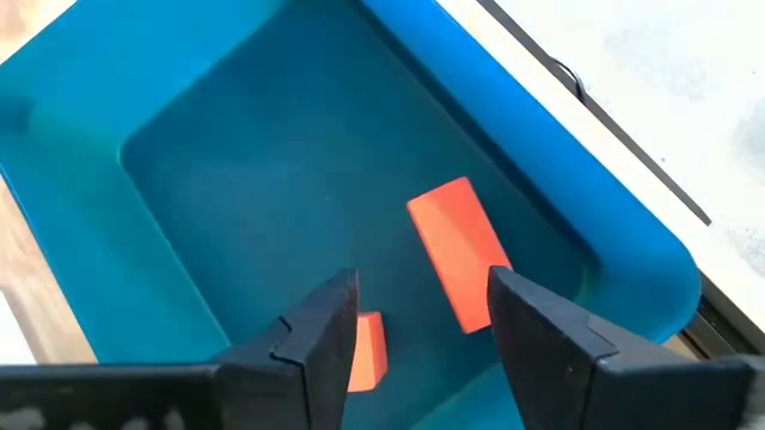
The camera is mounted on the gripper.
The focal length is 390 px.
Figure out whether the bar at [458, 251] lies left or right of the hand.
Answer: right
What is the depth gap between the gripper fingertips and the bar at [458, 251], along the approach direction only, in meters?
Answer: 0.052
